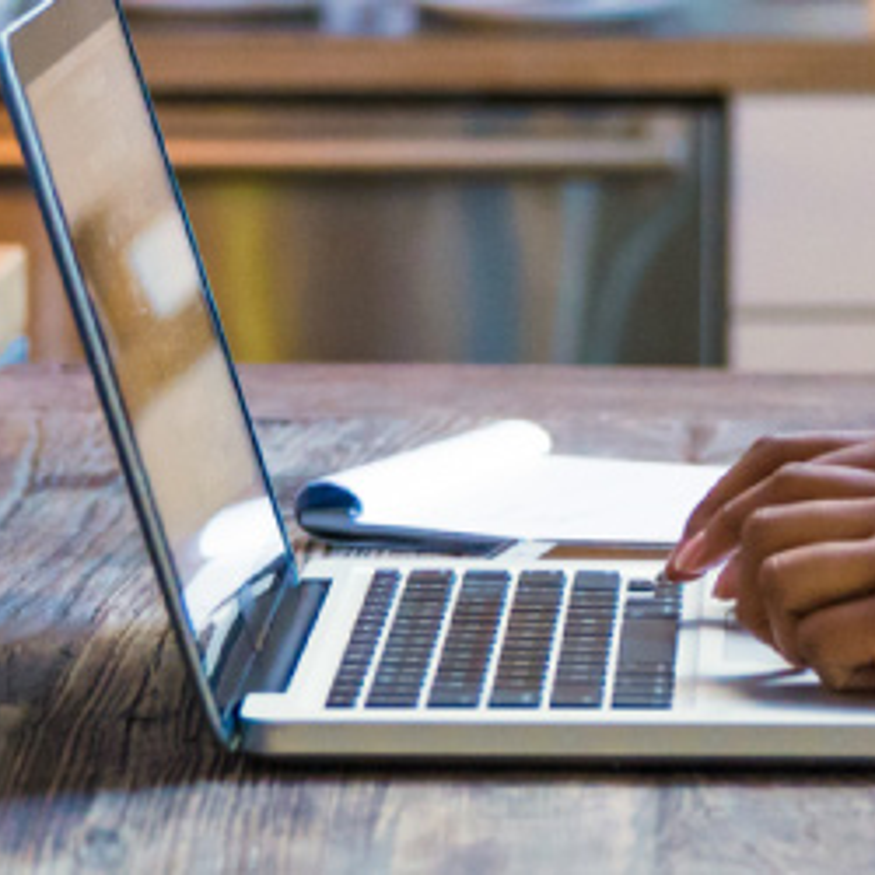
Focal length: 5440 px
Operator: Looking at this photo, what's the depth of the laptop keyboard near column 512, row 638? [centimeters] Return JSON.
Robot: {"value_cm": 173.1}
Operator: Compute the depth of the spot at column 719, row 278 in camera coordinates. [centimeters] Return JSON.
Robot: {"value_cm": 409.2}
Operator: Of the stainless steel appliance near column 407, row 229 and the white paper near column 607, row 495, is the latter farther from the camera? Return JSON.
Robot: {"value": false}
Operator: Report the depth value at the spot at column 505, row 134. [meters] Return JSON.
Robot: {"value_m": 3.995}
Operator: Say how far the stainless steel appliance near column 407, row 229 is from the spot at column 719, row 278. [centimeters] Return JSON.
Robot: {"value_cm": 23.8}
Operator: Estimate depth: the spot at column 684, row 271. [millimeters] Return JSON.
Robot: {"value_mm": 4075}
